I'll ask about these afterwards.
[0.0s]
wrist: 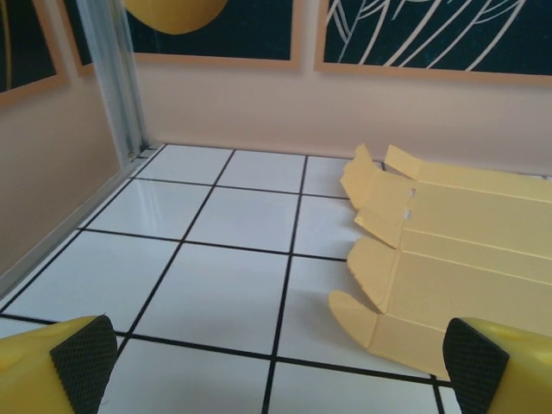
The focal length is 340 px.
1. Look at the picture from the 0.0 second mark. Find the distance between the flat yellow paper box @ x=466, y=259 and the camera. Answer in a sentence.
The camera is 30 cm from the flat yellow paper box @ x=466, y=259.
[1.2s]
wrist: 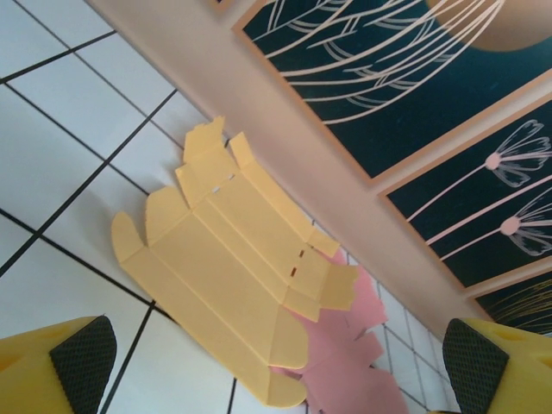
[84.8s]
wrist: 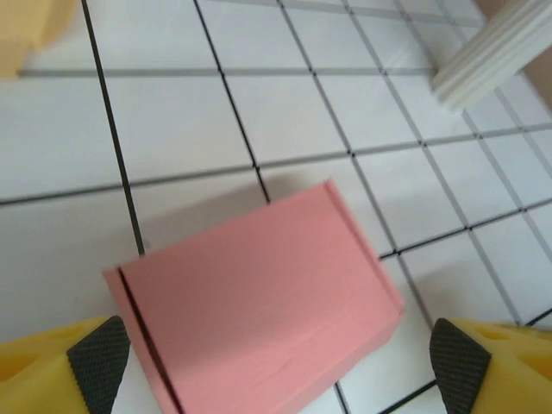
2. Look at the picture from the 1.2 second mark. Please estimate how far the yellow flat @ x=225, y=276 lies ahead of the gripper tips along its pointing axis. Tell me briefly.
22 cm ahead.
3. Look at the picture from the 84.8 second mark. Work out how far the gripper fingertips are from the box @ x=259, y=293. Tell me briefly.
10 cm from the fingertips.
